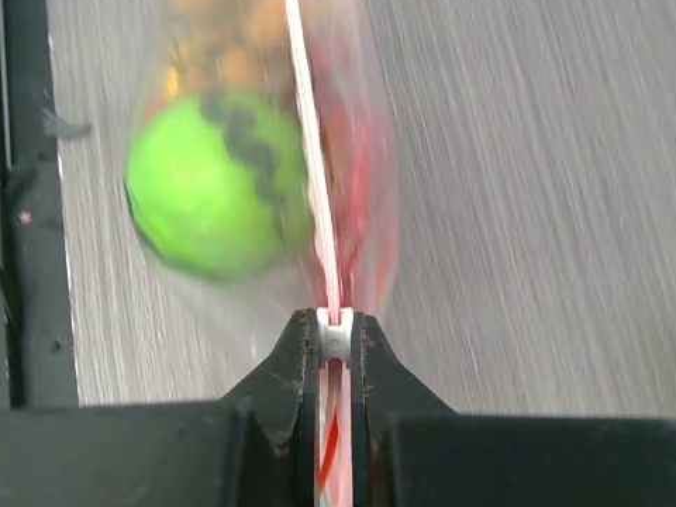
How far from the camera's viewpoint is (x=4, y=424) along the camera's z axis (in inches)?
1.39

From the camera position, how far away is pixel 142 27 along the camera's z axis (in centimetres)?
44.2

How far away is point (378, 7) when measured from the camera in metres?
0.472

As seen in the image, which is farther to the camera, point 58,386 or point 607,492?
point 58,386

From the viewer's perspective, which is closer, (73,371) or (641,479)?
(641,479)

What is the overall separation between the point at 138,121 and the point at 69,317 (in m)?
0.154

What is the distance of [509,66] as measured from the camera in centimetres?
47.5

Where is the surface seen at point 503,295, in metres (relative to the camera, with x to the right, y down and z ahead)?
(0.129, 0.032, 0.428)

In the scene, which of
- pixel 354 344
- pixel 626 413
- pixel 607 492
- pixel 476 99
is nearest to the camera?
pixel 607 492

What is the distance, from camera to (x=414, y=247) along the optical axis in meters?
0.428

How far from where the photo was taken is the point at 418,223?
17.03 inches

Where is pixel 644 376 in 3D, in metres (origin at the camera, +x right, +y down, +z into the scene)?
(0.242, 0.097, 0.426)

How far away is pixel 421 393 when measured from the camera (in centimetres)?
9.1

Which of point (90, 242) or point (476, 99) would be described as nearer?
point (90, 242)

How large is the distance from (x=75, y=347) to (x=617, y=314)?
0.410 metres

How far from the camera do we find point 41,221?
406 millimetres

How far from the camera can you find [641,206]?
0.460 m

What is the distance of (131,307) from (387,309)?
0.185 metres

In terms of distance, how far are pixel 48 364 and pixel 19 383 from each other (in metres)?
0.022

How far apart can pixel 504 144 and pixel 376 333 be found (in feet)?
1.219

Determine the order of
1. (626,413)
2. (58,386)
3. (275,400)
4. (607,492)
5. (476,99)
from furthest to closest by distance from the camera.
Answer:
(476,99) > (626,413) > (58,386) > (275,400) > (607,492)

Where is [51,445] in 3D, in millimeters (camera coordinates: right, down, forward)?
(-18, 12, 34)

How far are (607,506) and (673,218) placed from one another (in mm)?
510
